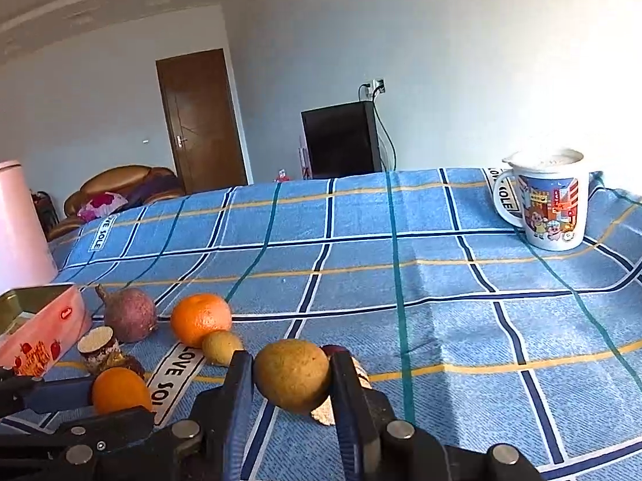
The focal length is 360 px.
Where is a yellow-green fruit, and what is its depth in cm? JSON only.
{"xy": [291, 368], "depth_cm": 11.0}
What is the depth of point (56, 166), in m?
3.549
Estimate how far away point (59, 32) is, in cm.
283.6
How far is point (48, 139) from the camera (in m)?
3.407
